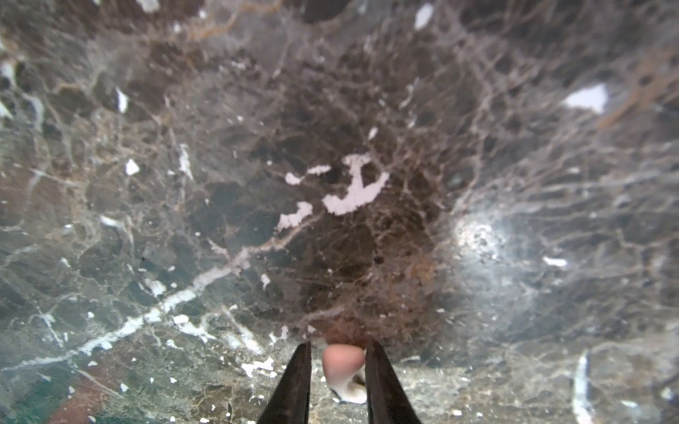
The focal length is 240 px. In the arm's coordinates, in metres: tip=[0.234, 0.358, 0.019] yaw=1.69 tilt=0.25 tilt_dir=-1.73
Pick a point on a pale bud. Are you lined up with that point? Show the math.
Pale bud: pixel (343, 370)
Where the gripper would land: (335, 351)
Gap right in the picture: about 0.004 m
Gap up in the picture: about -0.008 m
Picture right, in the arm's axes = (cos(yaw), sin(yaw)) = (cos(1.69), sin(1.69)) = (-0.119, 0.993)
Picture up, in the arm's axes = (-sin(yaw), cos(yaw)) = (-0.993, -0.119)
Move = gap right * picture right + gap up * picture up = 0.004 * (-0.119, 0.993) + (-0.008) * (-0.993, -0.119) = (0.007, 0.005) m
Target = tip + move = (0.234, 0.358) + (0.007, 0.005) = (0.241, 0.363) m
Distance to move = sqrt(0.007^2 + 0.005^2) = 0.009 m
Lined up (within 0.02 m)? 0.009 < 0.02, so yes
